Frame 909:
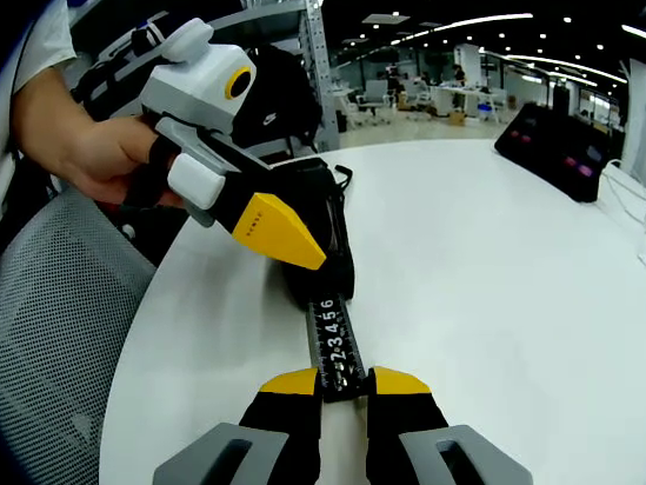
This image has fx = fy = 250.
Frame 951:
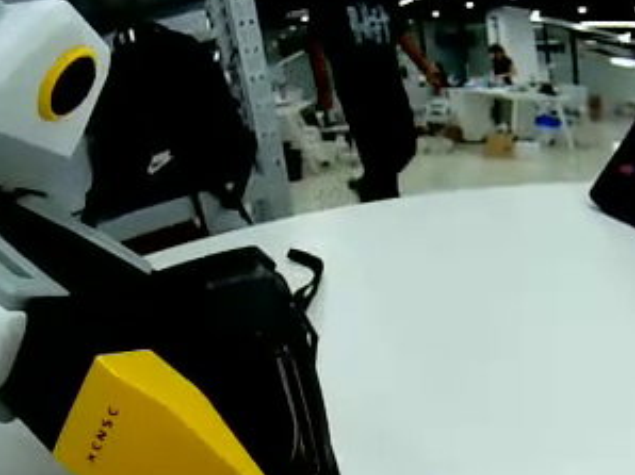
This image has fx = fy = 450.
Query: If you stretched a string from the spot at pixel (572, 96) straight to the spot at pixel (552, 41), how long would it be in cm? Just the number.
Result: 160.6
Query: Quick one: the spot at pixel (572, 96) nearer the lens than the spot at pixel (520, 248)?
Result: no
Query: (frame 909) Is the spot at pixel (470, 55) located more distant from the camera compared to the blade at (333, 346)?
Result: yes
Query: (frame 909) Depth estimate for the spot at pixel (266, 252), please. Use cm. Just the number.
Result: 11.8
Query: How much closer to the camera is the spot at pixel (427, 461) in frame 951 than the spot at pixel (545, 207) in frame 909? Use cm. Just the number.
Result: 6.0
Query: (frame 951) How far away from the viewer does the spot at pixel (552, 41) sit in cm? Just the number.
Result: 469.9
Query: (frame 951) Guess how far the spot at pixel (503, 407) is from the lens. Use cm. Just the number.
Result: 17.0
